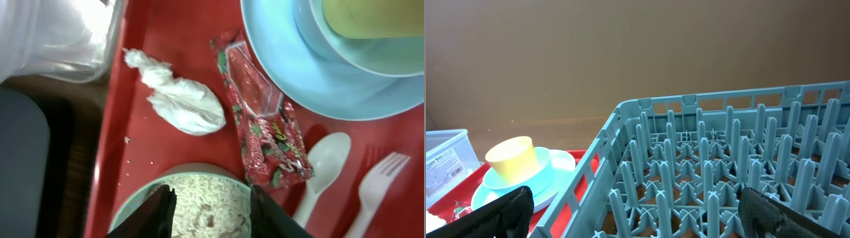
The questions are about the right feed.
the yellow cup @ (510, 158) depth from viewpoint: 34.1 centimeters.
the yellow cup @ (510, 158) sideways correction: 20.2 centimeters left.
